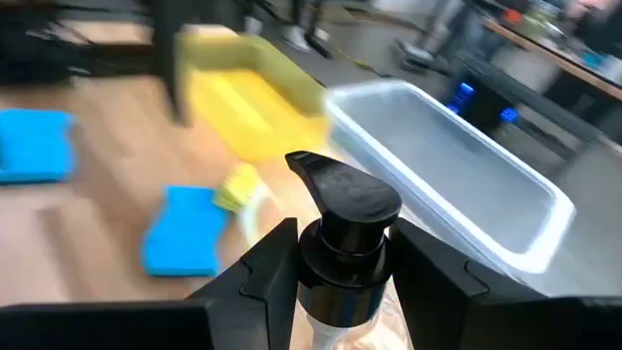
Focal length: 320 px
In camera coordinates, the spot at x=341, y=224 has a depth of 79 millimetres.
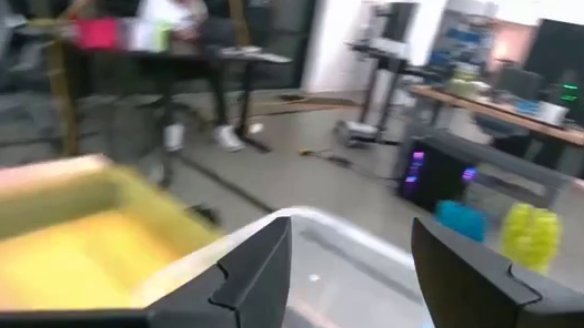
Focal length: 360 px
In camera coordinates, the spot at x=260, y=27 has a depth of 4368 millimetres.
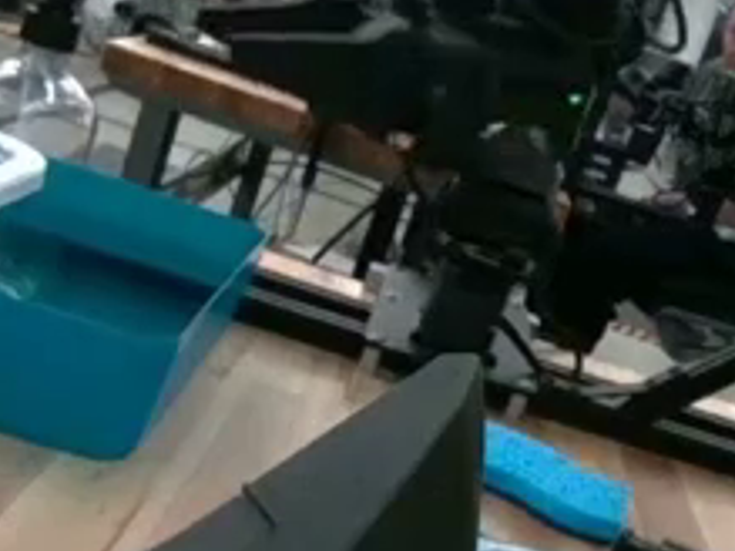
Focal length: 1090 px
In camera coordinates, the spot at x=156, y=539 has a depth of 507 millimetres.
